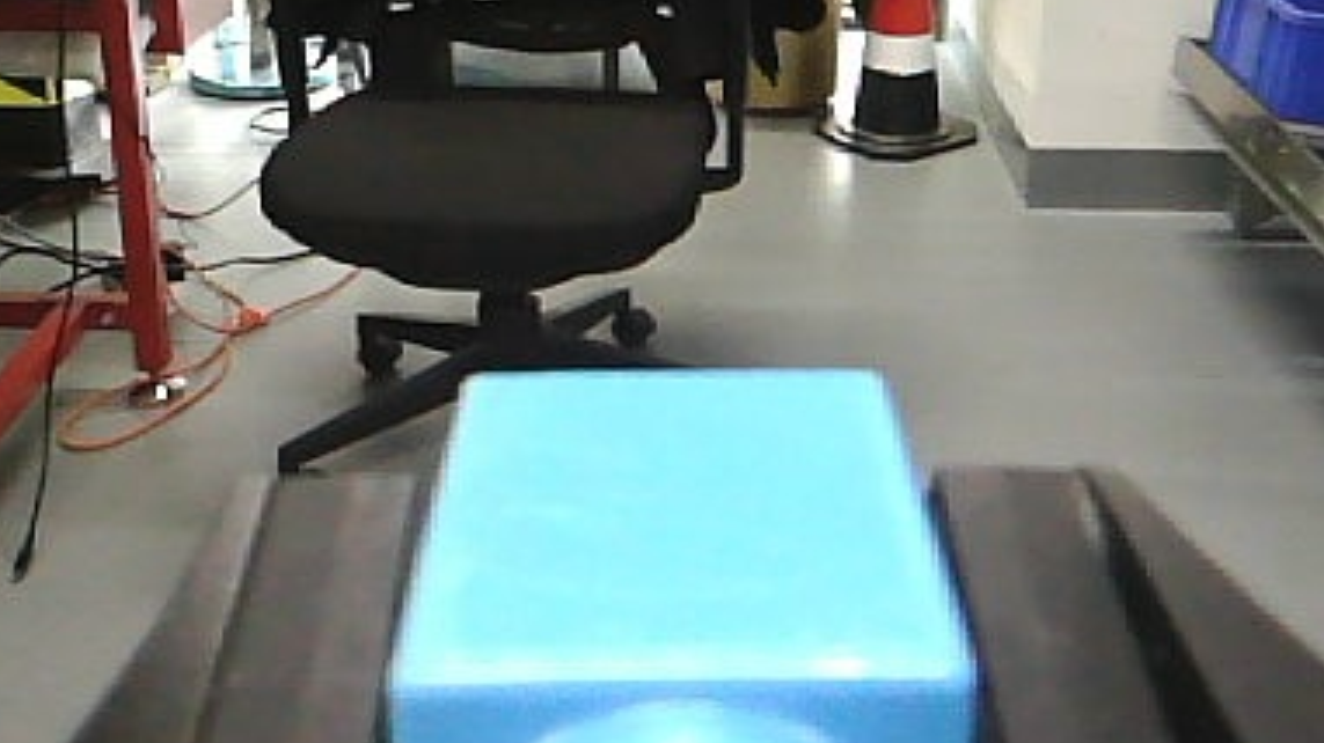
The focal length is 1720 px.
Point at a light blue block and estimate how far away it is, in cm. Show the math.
Position in the image: (679, 602)
Opposite edges: (390, 696), (974, 696)
Span in the image = 974 - 390 = 584 px
Physical span ~ 2.8 cm
Distance from the camera = focal length * physical span / span in the image = 1720 * 2.8 / 584 = 8.2 cm
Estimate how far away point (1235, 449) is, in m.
2.157
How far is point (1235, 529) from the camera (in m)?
1.999
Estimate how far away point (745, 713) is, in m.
0.081
